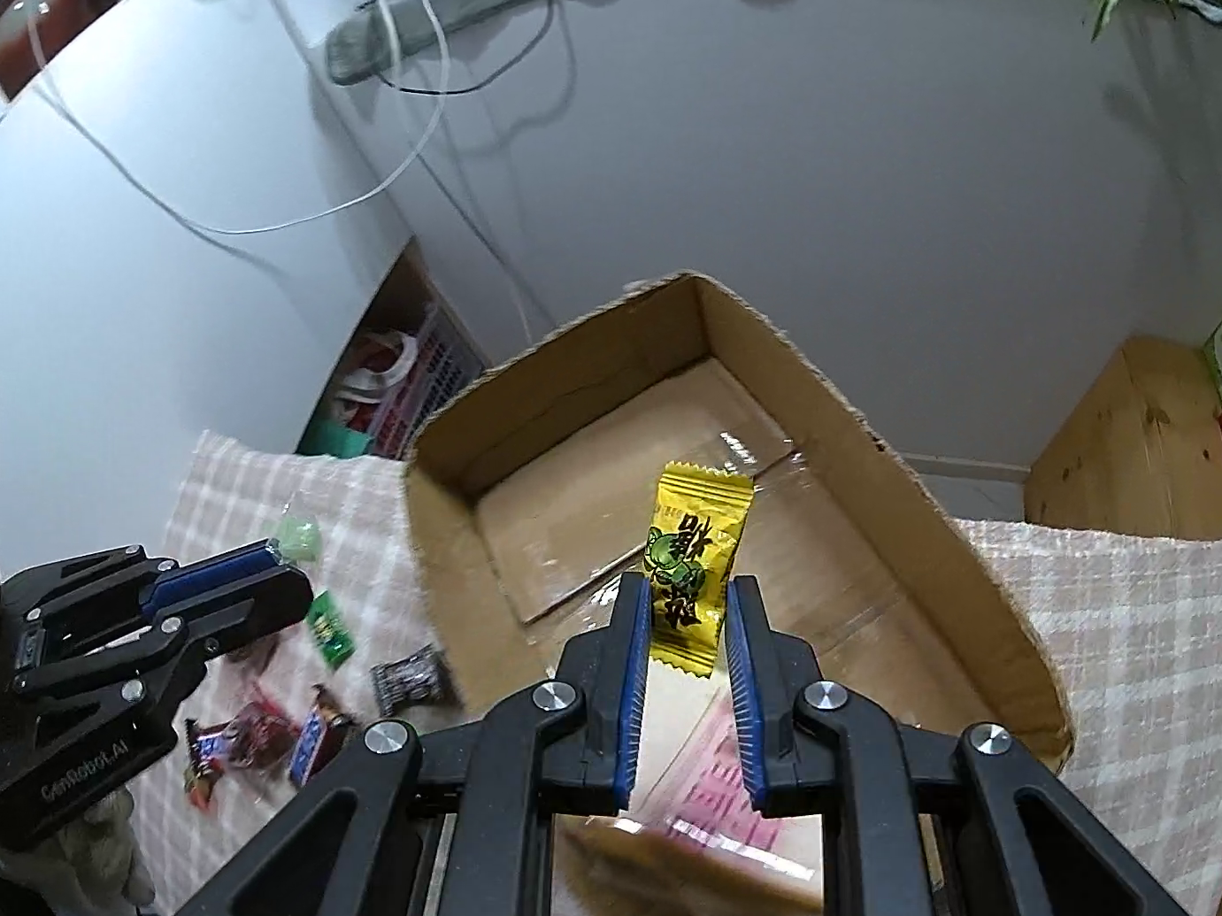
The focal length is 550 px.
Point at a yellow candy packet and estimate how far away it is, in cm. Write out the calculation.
Position in the image: (700, 511)
Endpoints: (666, 663), (710, 469)
Span in the image = sqrt((710 - 666)^2 + (663 - 469)^2) = 199 px
Actual span ≈ 4.6 cm
Depth = focal length * actual span / span in the image = 550 * 4.6 / 199 = 12.7 cm
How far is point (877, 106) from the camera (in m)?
0.39
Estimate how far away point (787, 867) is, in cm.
11.9
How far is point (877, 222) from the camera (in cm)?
50.1
